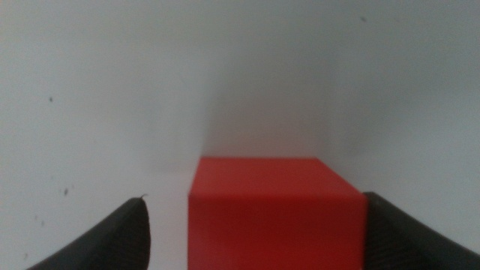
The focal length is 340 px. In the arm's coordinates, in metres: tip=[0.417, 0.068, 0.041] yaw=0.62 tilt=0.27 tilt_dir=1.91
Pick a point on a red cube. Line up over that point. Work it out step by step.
Red cube: at (274, 214)
Spot straight below the gripper: (254, 218)
Offset right in the image ≈ 0.005 m
Offset up in the image ≈ 0.007 m
Image right, in the arm's axes = (cos(yaw), sin(yaw)) = (cos(0.62), sin(0.62)) = (0.814, 0.581)
Image up, in the arm's axes = (-sin(yaw), cos(yaw)) = (-0.581, 0.814)
Move = offset right × image right + offset up × image up = 0.005 × (0.814, 0.581) + 0.007 × (-0.581, 0.814) = (0.000, 0.009) m
New position = tip + move = (0.417, 0.068) + (0.000, 0.009) = (0.417, 0.077) m
Length of the move = √(0.000² + 0.009²) = 0.009 m
Lined up to begin with (within 0.02 m)? 0.009 < 0.02, so yes
